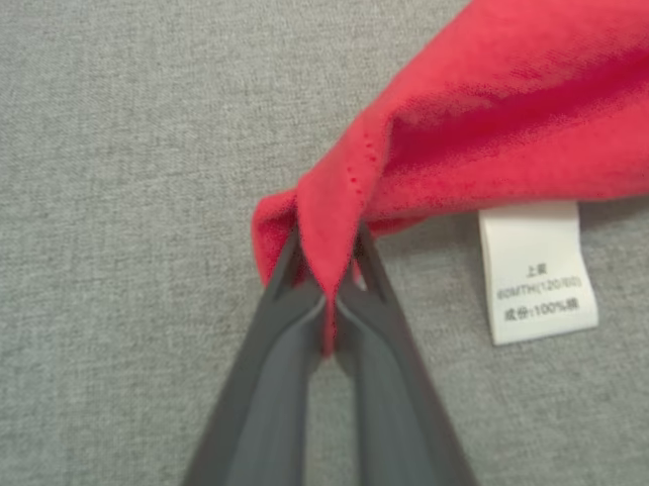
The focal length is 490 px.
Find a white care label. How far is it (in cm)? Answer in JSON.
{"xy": [537, 275], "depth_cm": 11.6}
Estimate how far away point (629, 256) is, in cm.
12.3
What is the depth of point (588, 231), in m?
0.126
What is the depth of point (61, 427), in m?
0.105
